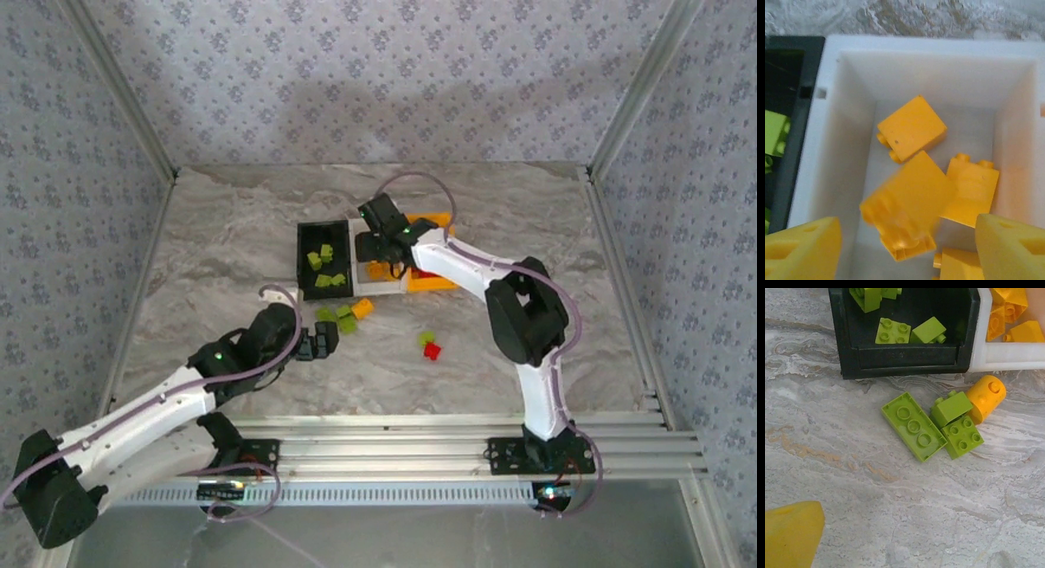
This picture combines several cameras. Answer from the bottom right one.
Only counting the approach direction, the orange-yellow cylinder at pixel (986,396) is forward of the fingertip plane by 15.0 centimeters.
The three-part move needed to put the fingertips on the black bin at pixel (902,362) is 3.2 centimeters to the left, 3.6 centimeters up and 14.3 centimeters forward.
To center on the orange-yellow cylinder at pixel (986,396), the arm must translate right.
